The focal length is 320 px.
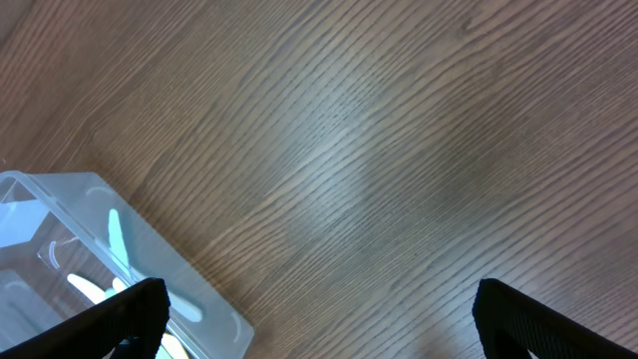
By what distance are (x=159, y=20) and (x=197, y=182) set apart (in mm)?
193

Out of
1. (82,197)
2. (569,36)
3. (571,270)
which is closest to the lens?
(569,36)

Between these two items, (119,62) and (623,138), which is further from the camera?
(119,62)

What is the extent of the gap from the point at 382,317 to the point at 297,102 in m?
0.257

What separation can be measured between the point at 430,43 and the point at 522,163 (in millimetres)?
149

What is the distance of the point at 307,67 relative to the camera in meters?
0.344

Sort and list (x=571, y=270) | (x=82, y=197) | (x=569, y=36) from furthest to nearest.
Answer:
(x=82, y=197)
(x=571, y=270)
(x=569, y=36)

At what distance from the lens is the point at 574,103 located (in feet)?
0.982

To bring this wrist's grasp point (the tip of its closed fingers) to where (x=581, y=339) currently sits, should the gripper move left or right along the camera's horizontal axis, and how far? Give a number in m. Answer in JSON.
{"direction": "right", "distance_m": 0.050}

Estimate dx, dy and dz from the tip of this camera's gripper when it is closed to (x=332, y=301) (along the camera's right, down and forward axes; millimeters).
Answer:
(19, 107, 276)

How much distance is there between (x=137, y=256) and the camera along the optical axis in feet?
1.257

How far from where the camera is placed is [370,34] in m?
0.328

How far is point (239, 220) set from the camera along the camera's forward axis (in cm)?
38.2

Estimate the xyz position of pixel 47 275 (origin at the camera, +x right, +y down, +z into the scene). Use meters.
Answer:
(-0.378, 0.137, 0.451)

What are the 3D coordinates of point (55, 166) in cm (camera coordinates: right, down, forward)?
(-34.7, -1.6, 42.6)

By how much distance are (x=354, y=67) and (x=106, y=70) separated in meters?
0.303

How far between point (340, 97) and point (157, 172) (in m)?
0.241

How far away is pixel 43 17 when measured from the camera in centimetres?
40.1

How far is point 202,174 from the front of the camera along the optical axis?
0.384 m

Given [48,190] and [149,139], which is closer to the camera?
[48,190]

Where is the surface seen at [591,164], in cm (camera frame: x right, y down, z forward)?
(26.0, -1.3, 30.3)

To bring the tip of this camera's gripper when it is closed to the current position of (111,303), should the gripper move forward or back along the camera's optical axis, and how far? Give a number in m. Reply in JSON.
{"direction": "back", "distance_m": 0.021}

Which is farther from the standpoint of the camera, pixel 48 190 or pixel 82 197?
pixel 82 197

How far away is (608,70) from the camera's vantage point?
291 mm

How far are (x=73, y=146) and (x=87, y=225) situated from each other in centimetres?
13.5

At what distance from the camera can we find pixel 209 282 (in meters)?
0.401

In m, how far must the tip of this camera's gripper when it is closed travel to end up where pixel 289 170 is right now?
0.272
